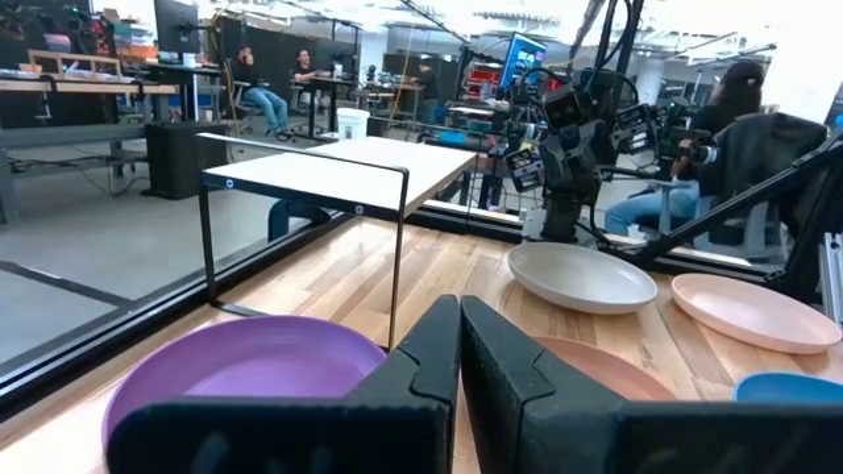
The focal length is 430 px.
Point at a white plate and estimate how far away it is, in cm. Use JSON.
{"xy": [577, 277], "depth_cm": 63.0}
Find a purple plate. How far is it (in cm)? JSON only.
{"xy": [279, 356], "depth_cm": 37.4}
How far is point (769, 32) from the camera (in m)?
3.702
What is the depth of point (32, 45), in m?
2.643
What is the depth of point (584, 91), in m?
0.571
